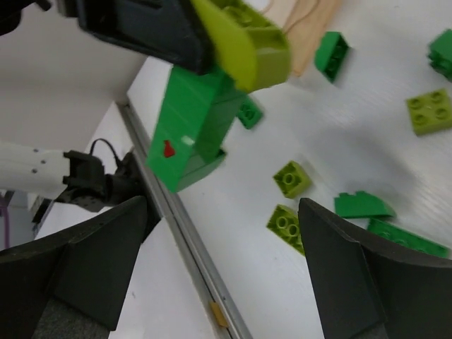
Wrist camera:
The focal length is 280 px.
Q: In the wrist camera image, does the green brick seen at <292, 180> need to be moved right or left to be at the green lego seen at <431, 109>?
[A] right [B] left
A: [A] right
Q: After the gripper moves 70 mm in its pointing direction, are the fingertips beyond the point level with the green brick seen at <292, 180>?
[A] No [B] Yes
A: [A] No
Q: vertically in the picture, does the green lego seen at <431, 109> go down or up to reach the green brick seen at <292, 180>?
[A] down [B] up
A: [A] down
